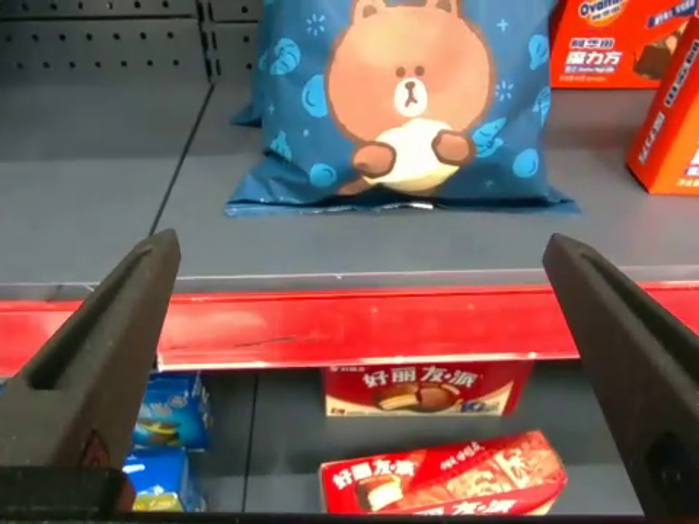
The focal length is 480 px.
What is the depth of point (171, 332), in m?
0.249
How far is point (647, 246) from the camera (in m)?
0.261
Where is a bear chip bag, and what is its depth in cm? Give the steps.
Location: (407, 82)
Edge pixels: (265, 107), (549, 103)
Span in pixels = √((549 − 265)² + (107 − 103)²) = 284 px
True span ≈ 15.6 cm
Depth = focal length × true span ÷ span in pixels = 480 × 15.6 ÷ 284 = 26.4 cm
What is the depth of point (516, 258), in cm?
25.4
